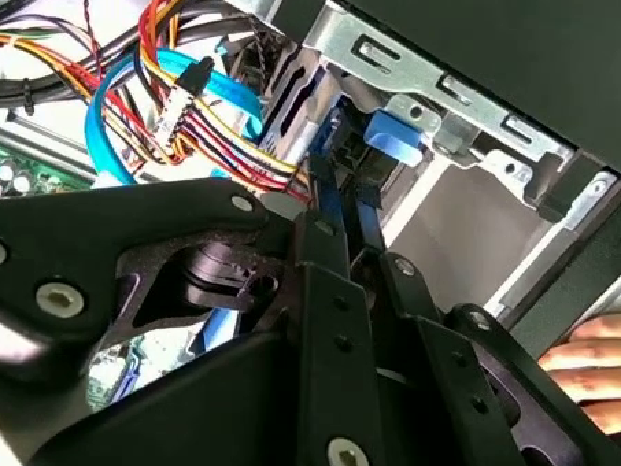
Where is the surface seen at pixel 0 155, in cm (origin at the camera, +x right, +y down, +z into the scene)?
(-16.5, -4.1, 28.3)

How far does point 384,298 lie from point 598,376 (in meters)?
0.345

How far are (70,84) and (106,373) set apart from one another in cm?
22.2

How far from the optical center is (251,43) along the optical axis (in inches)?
10.13

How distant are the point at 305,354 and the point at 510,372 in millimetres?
54

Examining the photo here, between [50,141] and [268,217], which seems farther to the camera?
[50,141]

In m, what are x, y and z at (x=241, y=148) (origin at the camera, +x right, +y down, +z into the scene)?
(-0.019, -0.023, 0.147)

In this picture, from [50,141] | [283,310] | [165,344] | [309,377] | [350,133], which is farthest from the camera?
[165,344]

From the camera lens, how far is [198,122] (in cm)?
14.5

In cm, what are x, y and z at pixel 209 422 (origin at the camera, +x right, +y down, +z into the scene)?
(-1.3, 2.4, 6.9)

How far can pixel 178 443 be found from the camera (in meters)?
0.064

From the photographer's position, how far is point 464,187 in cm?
25.0

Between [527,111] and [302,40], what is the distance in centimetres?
6.0

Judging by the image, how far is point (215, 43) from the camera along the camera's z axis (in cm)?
27.7

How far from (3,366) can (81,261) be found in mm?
17

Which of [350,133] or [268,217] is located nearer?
[268,217]

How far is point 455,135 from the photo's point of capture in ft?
0.526

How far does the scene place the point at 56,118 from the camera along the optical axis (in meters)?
0.286

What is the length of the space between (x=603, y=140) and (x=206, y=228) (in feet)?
0.361

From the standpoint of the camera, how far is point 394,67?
13.4 centimetres

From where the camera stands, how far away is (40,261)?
7.2 cm

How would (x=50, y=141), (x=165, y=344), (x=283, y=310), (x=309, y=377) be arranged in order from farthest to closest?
(x=165, y=344) > (x=50, y=141) > (x=283, y=310) > (x=309, y=377)

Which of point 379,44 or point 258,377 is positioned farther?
point 379,44
